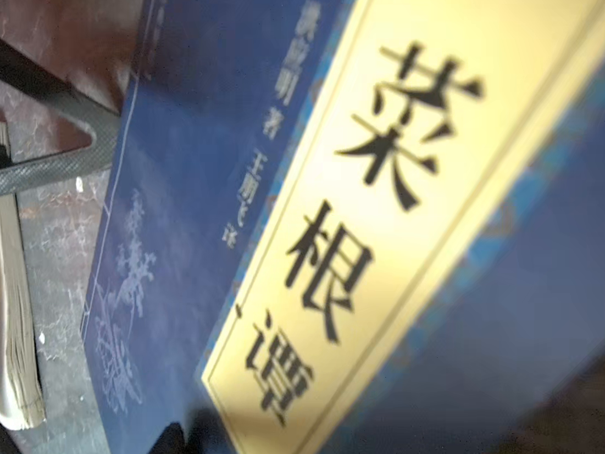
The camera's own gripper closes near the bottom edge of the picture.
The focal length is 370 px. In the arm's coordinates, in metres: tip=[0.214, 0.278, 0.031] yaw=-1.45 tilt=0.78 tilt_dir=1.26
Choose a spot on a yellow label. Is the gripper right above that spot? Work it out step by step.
Yellow label: at (495, 6)
Where the gripper would land: (260, 448)
Error right in the image ≈ 0.047 m
Error up in the image ≈ 0.083 m
Image right, in the arm's axes = (cos(yaw), sin(yaw)) = (cos(-1.45), sin(-1.45)) = (0.121, -0.993)
Image up, in the arm's axes = (-sin(yaw), cos(yaw)) = (0.993, 0.121)
Move = error right × image right + error up × image up = 0.047 × (0.121, -0.993) + 0.083 × (0.993, 0.121) = (0.088, -0.037) m
Target = tip + move = (0.214, 0.278) + (0.088, -0.037) = (0.302, 0.241) m
Length of the move = √(0.088² + (-0.037)²) = 0.095 m
Lined up (within 0.02 m)? 0.095 ≥ 0.02, so no
